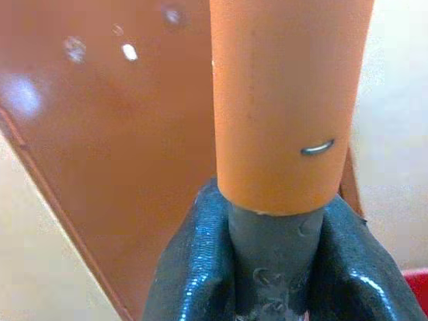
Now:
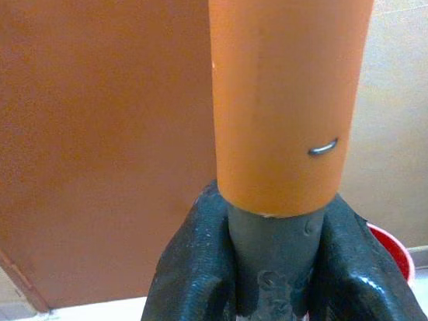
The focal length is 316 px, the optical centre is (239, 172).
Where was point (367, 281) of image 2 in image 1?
on the gripper
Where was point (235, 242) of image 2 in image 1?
on the gripper
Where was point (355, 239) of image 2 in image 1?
on the gripper
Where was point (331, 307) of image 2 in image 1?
on the gripper
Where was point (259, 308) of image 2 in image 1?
on the gripper
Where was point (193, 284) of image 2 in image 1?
on the gripper
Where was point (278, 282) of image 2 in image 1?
on the gripper
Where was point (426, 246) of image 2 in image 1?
out of view
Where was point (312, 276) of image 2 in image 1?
on the gripper
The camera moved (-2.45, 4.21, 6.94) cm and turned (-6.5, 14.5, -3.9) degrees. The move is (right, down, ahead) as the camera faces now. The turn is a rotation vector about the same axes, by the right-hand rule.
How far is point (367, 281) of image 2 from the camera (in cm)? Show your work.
Match in image 1: it moves with the camera, so can't triangulate
Depth by eye ≈ 5.7 cm
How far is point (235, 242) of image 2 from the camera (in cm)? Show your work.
Match in image 1: it moves with the camera, so can't triangulate
Depth by eye ≈ 6.6 cm
